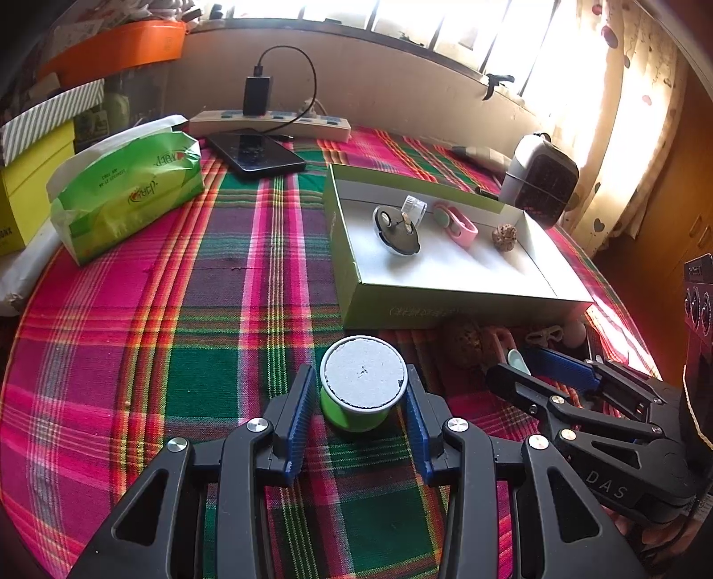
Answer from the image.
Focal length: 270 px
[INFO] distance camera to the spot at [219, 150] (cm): 25.5
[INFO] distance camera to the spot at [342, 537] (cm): 8.2
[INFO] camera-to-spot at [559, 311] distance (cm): 18.1
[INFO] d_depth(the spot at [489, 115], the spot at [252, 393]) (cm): 38.0
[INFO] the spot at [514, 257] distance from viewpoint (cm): 25.9
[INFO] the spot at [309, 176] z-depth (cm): 25.6
